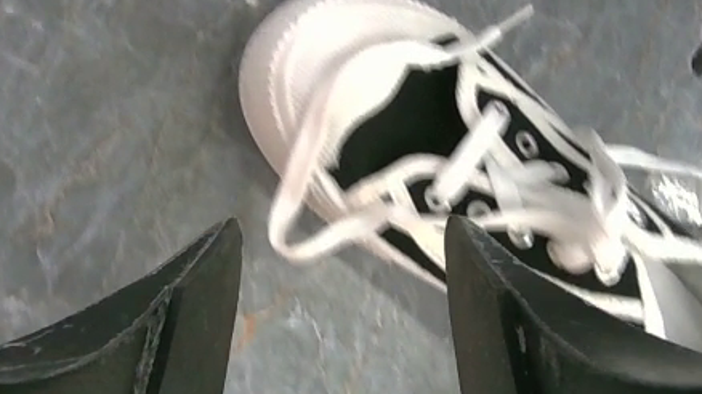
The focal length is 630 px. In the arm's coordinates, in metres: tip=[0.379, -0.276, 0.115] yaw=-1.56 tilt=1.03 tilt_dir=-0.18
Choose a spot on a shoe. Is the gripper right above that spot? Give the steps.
Shoe: pixel (383, 112)
Where the gripper would land: (271, 233)
Gap right in the picture ≈ 0.034 m
Gap up in the picture ≈ 0.043 m
Picture right, in the arm's axes = (cos(yaw), sin(yaw)) = (cos(-1.56), sin(-1.56)) = (0.011, -1.000)
Picture up, in the arm's axes = (-sin(yaw), cos(yaw)) = (1.000, 0.011)
Move = gap right × picture right + gap up × picture up = 0.034 × (0.011, -1.000) + 0.043 × (1.000, 0.011) = (0.043, -0.034) m
New position = tip + move = (0.379, -0.276) + (0.043, -0.034) = (0.422, -0.310) m
Length of the move = √(0.043² + (-0.034)²) = 0.055 m
Lined up (within 0.02 m)? 0.055 ≥ 0.02, so no
